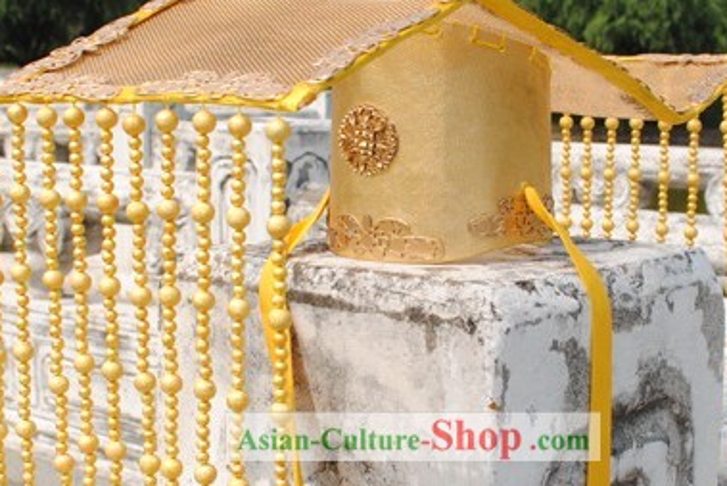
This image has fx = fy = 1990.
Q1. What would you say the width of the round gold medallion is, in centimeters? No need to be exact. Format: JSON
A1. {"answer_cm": 3}

